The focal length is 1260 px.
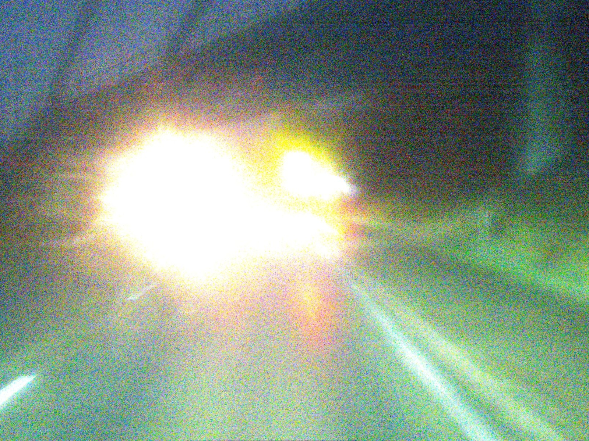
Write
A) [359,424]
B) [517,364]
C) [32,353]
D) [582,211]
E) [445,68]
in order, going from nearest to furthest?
1. [359,424]
2. [517,364]
3. [32,353]
4. [582,211]
5. [445,68]

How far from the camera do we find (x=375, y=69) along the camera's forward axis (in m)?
46.2

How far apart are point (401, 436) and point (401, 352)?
4.46 meters

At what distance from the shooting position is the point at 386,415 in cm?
920

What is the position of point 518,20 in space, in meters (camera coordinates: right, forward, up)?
(6.47, 36.44, 5.76)

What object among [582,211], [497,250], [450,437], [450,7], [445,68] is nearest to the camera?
[450,437]

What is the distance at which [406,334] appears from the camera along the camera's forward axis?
46.2 ft

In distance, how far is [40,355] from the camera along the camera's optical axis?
12139mm

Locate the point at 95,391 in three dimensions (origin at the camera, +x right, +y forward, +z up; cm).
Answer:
(-157, 990, -134)

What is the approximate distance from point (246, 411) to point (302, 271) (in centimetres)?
1642

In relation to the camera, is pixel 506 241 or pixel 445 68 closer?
pixel 506 241

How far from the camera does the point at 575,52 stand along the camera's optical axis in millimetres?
28724

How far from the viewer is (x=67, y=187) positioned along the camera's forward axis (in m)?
72.0

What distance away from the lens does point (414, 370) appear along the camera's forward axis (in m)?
11.3

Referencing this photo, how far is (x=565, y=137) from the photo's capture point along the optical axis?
2883 centimetres

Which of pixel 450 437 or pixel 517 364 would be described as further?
pixel 517 364

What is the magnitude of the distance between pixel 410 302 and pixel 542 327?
12.8ft

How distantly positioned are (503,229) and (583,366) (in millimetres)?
21944

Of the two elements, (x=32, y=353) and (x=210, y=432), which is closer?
(x=210, y=432)

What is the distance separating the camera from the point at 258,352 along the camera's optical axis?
12.5 meters

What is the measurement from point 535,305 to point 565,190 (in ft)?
26.5

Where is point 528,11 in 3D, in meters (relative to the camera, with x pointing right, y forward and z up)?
(6.77, 36.57, 6.02)

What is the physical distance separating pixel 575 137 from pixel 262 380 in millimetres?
19605
